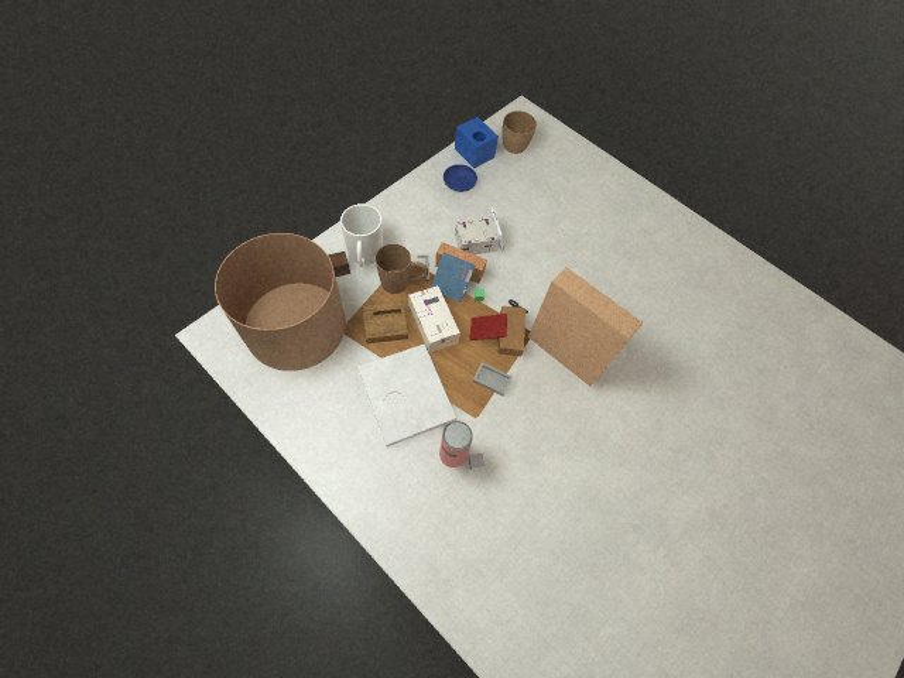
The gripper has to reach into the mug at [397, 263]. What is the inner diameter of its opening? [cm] 7.4
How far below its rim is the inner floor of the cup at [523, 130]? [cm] 7.1
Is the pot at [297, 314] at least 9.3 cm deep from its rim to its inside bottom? Yes
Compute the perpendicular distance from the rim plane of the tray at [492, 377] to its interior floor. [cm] 0.9
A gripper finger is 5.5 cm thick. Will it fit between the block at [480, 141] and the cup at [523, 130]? No
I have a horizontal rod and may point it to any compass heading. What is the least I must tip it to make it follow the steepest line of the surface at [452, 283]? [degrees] 41
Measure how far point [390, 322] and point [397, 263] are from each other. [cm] 15.2
